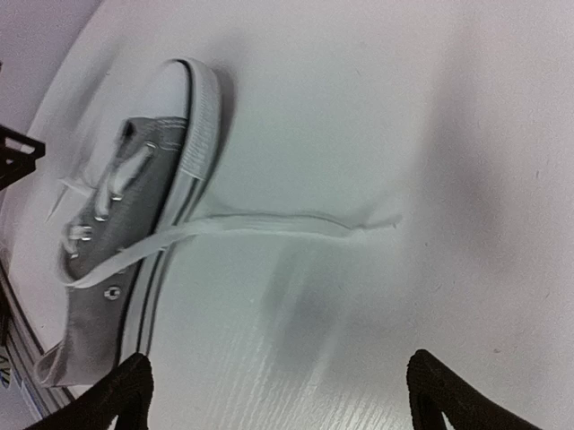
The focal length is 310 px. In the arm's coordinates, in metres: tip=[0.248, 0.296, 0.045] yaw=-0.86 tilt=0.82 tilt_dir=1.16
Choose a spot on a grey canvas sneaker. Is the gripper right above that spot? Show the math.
Grey canvas sneaker: at (148, 190)
Where the gripper would land: (334, 343)
Offset right in the image ≈ -0.097 m
Offset up in the image ≈ 0.084 m
Image right, in the arm's axes = (cos(yaw), sin(yaw)) = (cos(-0.86), sin(-0.86)) = (0.652, -0.758)
Image up, in the arm's axes = (-sin(yaw), cos(yaw)) = (0.758, 0.652)
Move = offset right * image right + offset up * image up = -0.097 * (0.652, -0.758) + 0.084 * (0.758, 0.652) = (0.000, 0.128) m
Goal = tip + move = (0.248, 0.296) + (0.000, 0.128) = (0.248, 0.424) m
Distance to move = sqrt(0.000^2 + 0.128^2) = 0.128 m
Lined up (within 0.02 m)? 0.128 >= 0.02, so no
